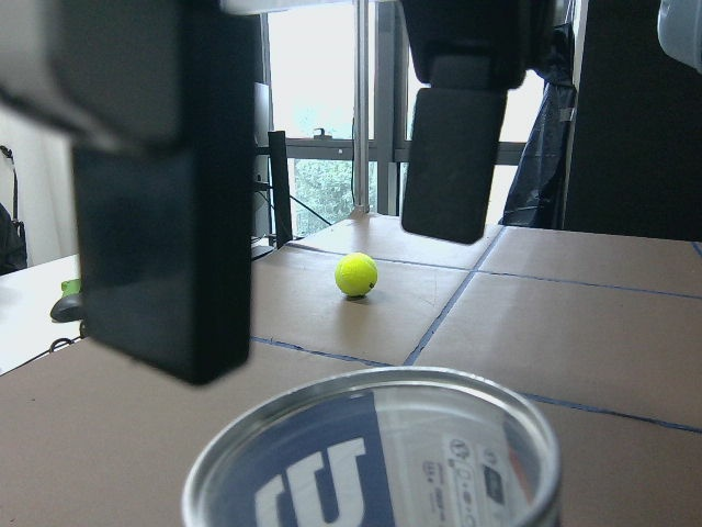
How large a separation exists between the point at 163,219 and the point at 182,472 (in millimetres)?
388

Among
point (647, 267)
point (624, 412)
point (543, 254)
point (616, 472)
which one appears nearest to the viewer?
point (616, 472)

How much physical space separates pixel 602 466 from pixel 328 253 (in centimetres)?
69.7

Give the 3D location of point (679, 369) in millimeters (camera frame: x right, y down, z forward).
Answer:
(366, 115, 567)

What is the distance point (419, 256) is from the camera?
101.5 cm

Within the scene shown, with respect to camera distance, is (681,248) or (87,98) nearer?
(87,98)

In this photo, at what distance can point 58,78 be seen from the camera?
76 millimetres

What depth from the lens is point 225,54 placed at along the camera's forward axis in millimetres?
74

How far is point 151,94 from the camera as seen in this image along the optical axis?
0.238 feet

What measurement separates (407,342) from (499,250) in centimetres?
48.7

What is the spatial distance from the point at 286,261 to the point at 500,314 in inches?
16.85

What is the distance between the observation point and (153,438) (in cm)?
45.3

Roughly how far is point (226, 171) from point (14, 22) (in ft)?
0.129

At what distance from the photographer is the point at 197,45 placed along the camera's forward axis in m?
0.071

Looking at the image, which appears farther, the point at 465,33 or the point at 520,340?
the point at 520,340

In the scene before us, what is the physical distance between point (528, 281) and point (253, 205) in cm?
84.5

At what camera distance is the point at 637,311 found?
734mm

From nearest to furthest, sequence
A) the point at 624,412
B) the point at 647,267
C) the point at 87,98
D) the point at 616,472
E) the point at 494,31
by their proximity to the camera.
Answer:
1. the point at 87,98
2. the point at 494,31
3. the point at 616,472
4. the point at 624,412
5. the point at 647,267

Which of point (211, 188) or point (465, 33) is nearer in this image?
point (211, 188)

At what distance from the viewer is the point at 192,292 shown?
0.081 m

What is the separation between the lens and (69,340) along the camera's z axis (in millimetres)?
710

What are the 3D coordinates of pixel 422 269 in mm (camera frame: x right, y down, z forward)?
(130, 5, 929)

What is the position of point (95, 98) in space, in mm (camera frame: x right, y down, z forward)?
(-38, -25, 75)
